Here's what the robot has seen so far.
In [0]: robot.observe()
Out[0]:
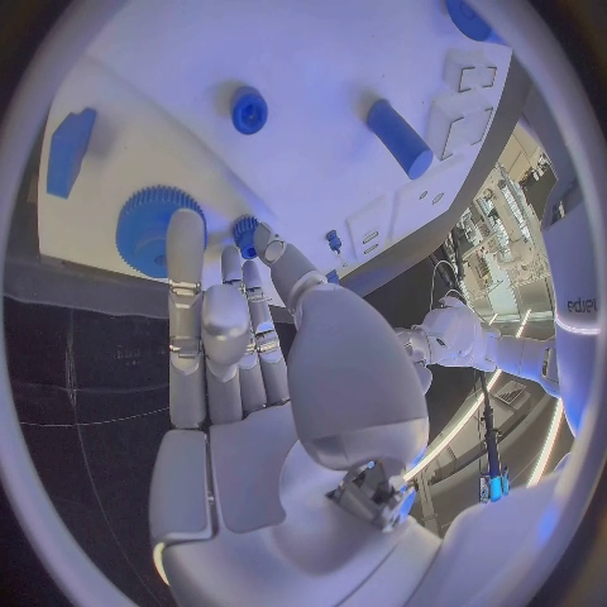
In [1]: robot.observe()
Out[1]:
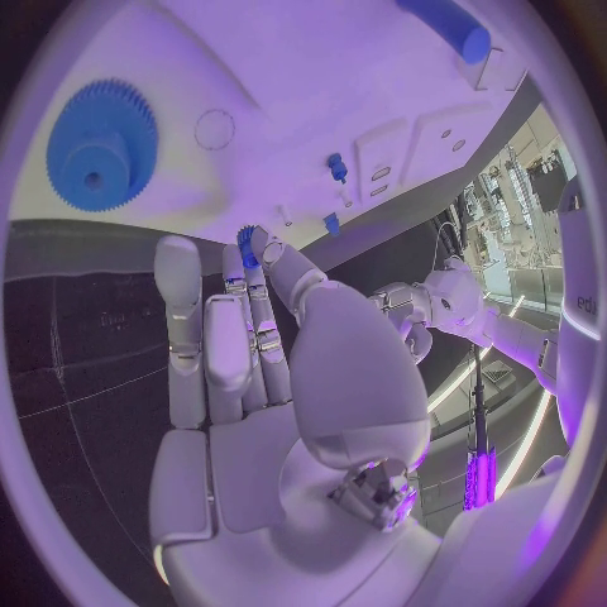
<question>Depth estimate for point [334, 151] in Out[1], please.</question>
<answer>Approximately 12.1 cm.</answer>
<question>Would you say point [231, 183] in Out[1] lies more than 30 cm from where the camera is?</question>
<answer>nope</answer>
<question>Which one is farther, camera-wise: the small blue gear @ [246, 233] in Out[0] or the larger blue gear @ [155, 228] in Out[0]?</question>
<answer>Farther: the small blue gear</answer>
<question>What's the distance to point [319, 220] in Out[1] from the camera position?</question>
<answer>Its depth is about 24.2 cm.</answer>
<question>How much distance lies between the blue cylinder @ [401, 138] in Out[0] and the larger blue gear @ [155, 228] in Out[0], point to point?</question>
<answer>Somewhere around 13.6 cm.</answer>
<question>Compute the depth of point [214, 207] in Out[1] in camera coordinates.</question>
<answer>12.9 cm or so.</answer>
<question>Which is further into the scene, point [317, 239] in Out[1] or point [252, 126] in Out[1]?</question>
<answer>That's point [317, 239] in Out[1].</answer>
